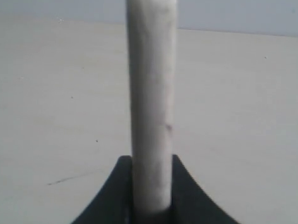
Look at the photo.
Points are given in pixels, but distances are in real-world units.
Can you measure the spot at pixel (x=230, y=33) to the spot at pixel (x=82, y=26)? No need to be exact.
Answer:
27 centimetres
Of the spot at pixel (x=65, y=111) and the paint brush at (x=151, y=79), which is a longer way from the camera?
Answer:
The spot at pixel (x=65, y=111)
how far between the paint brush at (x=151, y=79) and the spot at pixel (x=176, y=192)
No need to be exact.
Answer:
4 centimetres
